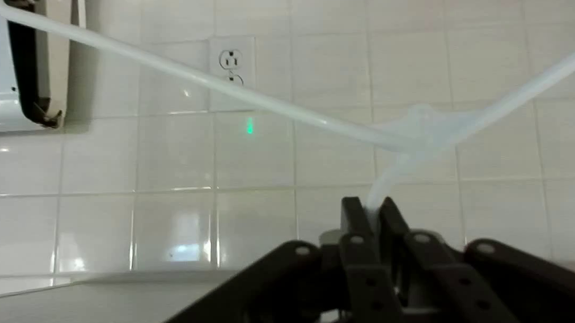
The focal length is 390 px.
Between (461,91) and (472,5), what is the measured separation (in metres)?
0.135

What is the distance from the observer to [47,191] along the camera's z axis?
0.570 m

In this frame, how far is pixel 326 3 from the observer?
0.590m

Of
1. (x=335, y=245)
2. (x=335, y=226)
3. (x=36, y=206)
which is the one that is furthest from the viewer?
(x=36, y=206)

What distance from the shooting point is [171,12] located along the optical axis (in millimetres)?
606

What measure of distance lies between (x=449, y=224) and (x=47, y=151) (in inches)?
22.91

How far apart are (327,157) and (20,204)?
0.445m

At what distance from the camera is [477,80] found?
0.549 meters

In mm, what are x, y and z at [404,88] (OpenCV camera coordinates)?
(168, -105, 555)

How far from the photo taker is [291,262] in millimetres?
112

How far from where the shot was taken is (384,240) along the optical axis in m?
0.144

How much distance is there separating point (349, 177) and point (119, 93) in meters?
0.360

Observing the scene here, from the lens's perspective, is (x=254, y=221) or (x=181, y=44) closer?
(x=254, y=221)

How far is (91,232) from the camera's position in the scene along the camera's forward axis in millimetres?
555

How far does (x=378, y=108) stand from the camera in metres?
0.553

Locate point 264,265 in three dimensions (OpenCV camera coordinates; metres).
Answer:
(-0.006, 0.030, 0.111)

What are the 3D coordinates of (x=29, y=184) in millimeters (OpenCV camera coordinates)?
(-372, 33, 574)

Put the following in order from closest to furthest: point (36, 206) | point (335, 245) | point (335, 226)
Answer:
point (335, 245), point (335, 226), point (36, 206)

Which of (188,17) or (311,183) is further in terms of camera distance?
(188,17)

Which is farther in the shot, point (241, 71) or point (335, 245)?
point (241, 71)

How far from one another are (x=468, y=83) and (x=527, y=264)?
0.500m

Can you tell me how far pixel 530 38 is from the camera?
0.555m

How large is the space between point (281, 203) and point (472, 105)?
30.2 cm
